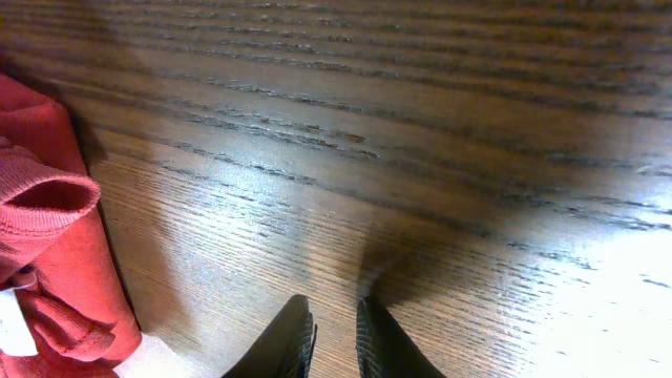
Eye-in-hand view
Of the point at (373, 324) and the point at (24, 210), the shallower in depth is the point at (373, 324).
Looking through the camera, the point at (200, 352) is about 17.5 cm away.
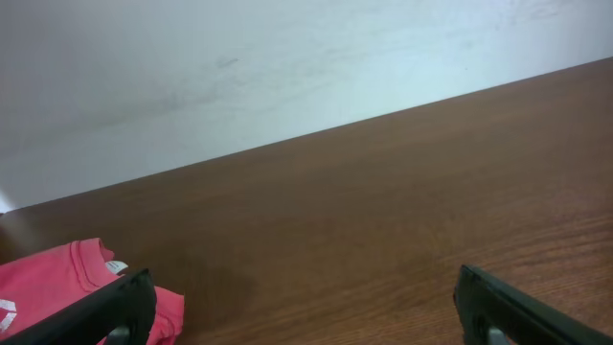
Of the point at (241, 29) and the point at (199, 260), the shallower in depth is the point at (199, 260).
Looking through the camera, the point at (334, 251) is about 33.8 cm away.
